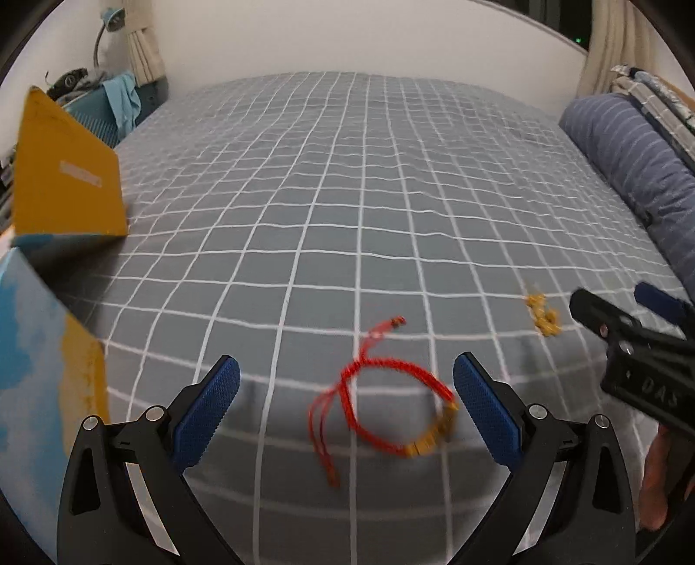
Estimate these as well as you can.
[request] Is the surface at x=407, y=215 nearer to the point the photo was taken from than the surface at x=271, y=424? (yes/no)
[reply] no
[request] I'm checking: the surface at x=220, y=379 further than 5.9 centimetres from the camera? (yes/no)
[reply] yes
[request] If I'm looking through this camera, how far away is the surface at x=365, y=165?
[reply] 33.7 centimetres from the camera.
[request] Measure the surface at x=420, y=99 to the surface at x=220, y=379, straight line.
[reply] 75.1 centimetres
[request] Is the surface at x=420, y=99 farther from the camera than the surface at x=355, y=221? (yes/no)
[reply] yes
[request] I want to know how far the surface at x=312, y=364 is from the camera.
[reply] It's 15.4 centimetres away.
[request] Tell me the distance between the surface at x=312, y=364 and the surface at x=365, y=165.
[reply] approx 28.2 centimetres
